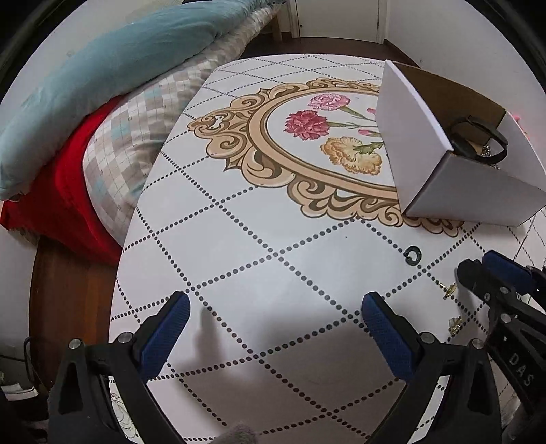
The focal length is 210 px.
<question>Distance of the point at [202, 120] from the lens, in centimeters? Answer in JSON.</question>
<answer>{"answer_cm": 21.0}</answer>
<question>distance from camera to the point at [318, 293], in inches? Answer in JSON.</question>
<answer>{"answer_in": 4.9}</answer>
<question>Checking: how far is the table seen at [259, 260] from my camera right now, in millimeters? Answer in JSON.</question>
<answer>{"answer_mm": 138}</answer>
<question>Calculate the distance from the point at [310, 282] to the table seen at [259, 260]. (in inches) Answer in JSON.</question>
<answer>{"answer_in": 1.4}</answer>
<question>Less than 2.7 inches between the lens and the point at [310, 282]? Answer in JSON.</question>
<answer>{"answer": false}</answer>
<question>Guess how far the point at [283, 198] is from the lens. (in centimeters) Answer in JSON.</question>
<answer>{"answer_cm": 15.4}</answer>
